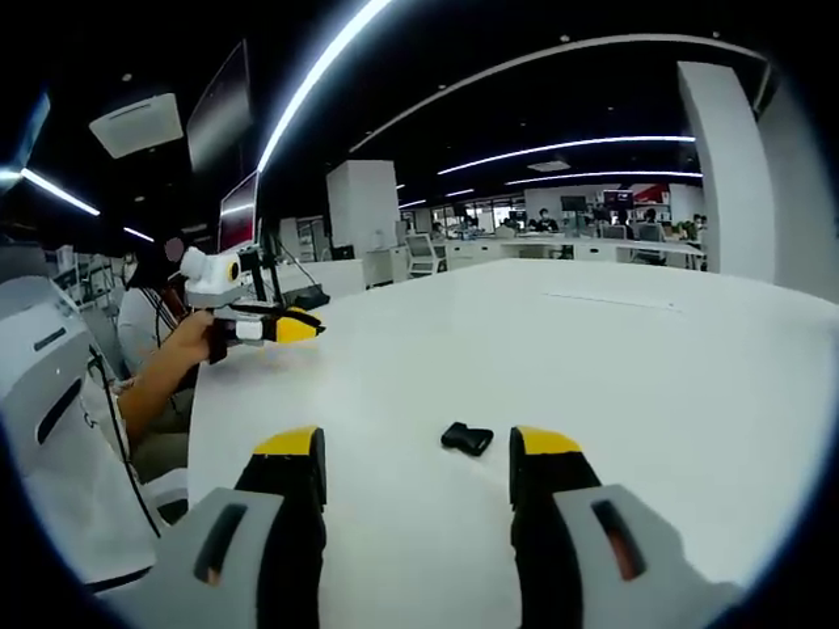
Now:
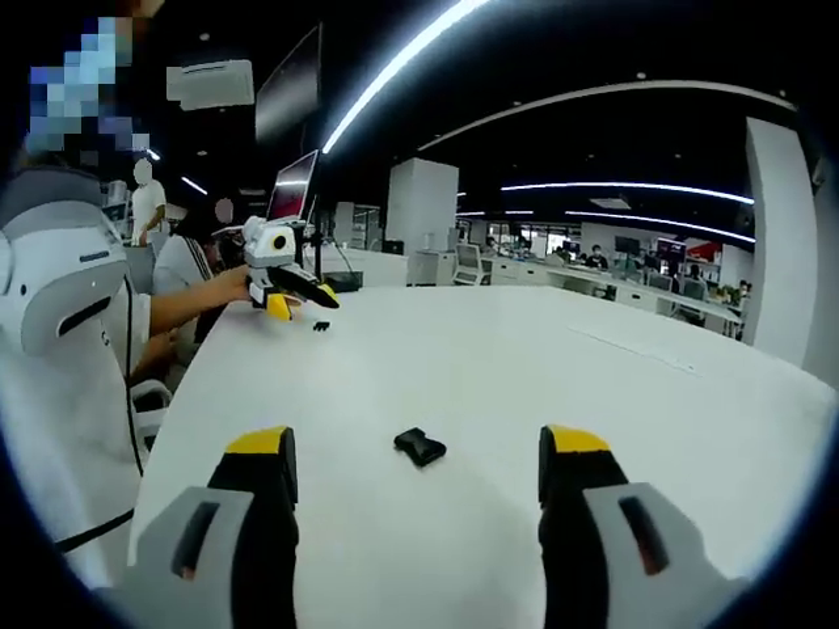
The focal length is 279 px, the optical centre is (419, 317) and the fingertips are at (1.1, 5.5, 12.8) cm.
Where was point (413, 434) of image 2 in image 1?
[456, 429]
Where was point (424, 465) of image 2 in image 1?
[479, 455]
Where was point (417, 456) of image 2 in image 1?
[471, 448]
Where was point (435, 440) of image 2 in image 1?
[479, 429]
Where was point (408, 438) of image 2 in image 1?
[453, 434]
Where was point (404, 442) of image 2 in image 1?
[451, 439]
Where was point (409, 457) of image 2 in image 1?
[462, 451]
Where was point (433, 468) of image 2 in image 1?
[487, 455]
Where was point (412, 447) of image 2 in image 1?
[462, 441]
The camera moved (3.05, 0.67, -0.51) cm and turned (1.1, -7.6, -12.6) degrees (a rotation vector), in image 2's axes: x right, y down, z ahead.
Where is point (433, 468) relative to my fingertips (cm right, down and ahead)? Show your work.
Same point in image 1: (487, 455)
Lens distortion: large, but it has little effect on this depth
With the camera's turn undone = (487, 455) rotated by (-1.1, 7.6, 12.6) degrees = (494, 483)
Disparity in x = 494 - 433 = 61 px
Pixels from centre = 494 - 419 = 75 px
Depth = (focal length * move right - pixels from centre * move ahead) / disparity = (279 * 3.05 - 75 * (-0.51)) / 61 = (850.95 - (-38.25)) / 61 = 889.2 / 61 = 14.6 cm
Right of the camera: about 0.8 cm
Down from the camera: about 8.8 cm
Offset = (right, down, depth) - fingertips = (0.8, 8.8, 14.6) - (1.1, 5.5, 12.8) = (-0.3, 3.3, 1.8) cm
Between the fingers? no
